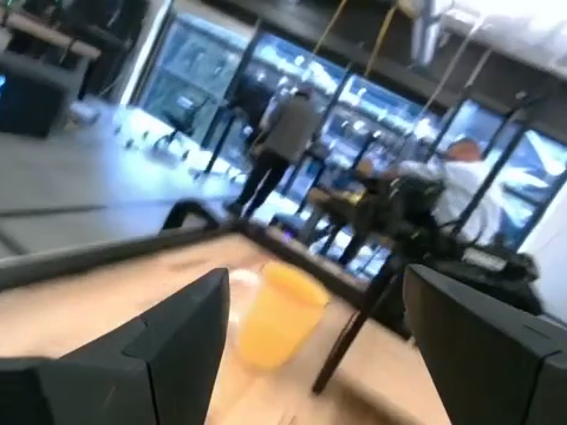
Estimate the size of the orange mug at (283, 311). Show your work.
True size ≈ 12.2 cm
Edges: (259, 368), (302, 271)
Size in the image = √((302 − 259)² + (368 − 271)²) = 106 px
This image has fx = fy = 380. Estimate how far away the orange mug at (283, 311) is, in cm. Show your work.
Distance from the camera = focal length × true size / size in the image = 380 × 12.2 / 106 = 43.7 cm
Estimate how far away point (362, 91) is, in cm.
378.9
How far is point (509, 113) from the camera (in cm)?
349.7
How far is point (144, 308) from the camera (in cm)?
42.7
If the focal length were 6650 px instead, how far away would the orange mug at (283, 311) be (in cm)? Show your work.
Distance from the camera = focal length × true size / size in the image = 6650 × 12.2 / 106 = 765.4 cm
